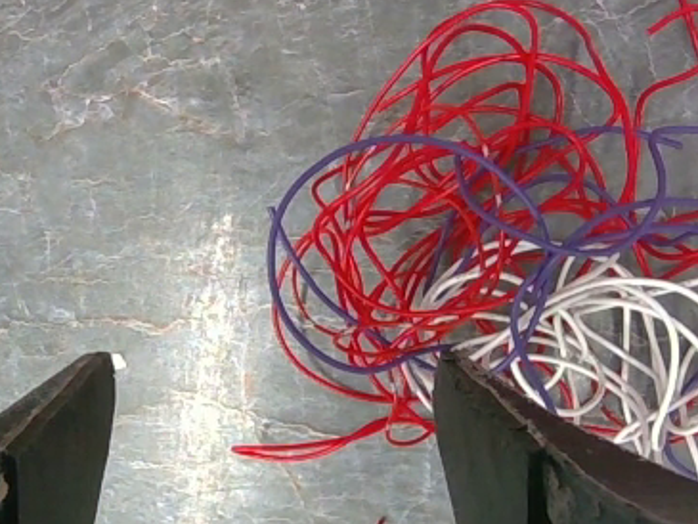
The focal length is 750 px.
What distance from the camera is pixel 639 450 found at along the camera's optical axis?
233mm

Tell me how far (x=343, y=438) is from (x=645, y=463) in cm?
17.5

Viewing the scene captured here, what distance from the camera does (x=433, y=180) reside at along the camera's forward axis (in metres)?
0.251

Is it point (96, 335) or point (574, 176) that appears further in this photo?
point (96, 335)

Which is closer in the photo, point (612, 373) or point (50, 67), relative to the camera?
point (612, 373)

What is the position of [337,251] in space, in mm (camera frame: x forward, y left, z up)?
(257, 4, 3)

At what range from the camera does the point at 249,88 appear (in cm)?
27.0

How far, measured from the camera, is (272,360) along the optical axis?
271 mm

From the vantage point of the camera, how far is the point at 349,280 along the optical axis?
0.828 feet

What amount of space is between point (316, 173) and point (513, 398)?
160mm

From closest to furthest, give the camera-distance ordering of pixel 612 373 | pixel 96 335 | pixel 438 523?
pixel 612 373, pixel 438 523, pixel 96 335

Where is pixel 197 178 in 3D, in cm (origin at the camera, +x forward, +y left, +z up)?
(27.4, 5.6, 3.1)

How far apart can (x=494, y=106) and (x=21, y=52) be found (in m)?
0.183

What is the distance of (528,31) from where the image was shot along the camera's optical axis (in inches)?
9.95

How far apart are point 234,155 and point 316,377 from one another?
8.6 cm

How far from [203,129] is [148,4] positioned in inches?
2.06

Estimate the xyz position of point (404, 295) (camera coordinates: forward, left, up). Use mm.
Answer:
(258, -18, -12)

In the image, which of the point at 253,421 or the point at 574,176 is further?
the point at 253,421

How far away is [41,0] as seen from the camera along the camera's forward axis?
28.4cm

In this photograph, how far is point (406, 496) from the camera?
26.3cm

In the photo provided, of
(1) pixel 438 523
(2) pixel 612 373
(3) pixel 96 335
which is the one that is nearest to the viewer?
(2) pixel 612 373

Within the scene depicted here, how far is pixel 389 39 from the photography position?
0.261m
